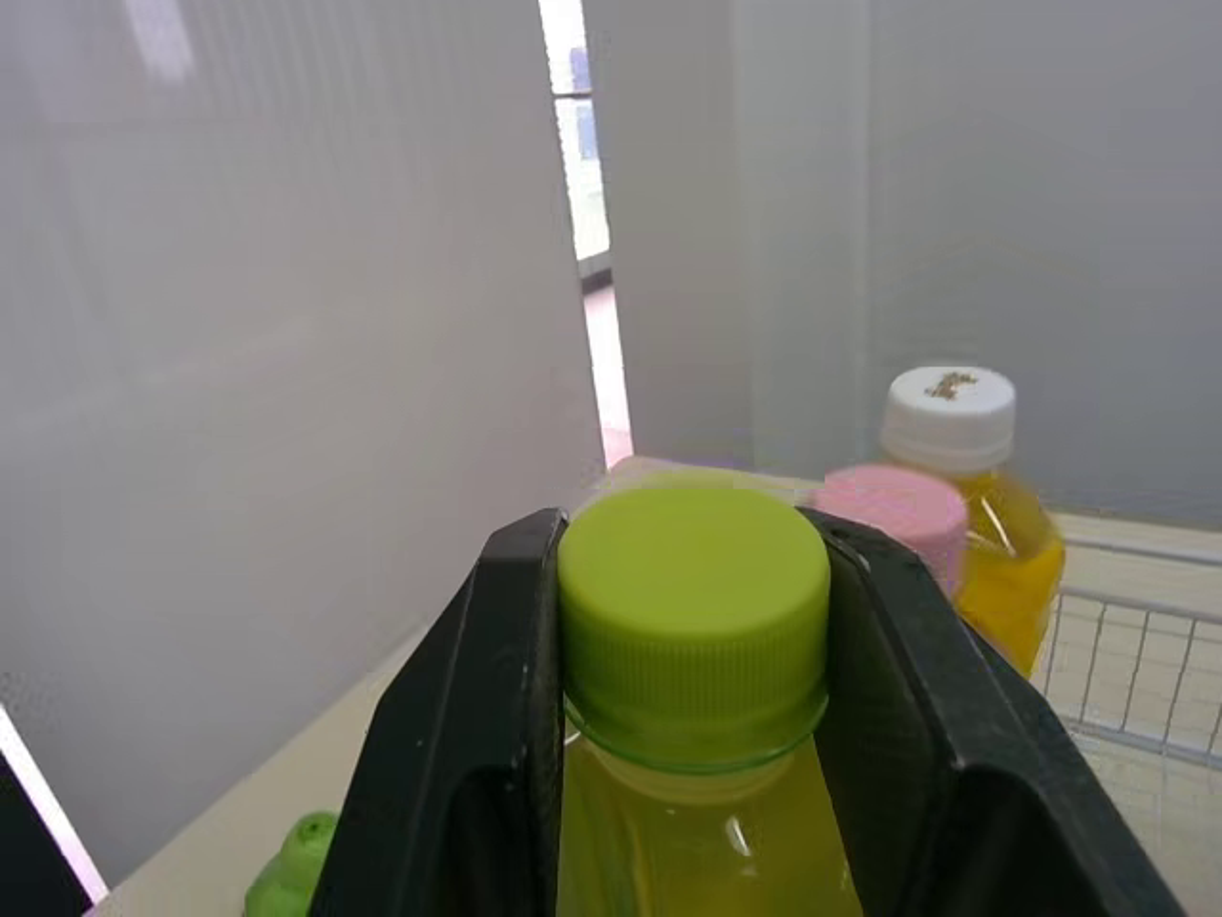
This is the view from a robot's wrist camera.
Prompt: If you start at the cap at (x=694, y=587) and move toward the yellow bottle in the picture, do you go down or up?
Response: up

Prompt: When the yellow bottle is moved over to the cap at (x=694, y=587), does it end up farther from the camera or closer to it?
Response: closer

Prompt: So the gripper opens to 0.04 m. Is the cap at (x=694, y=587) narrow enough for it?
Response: yes

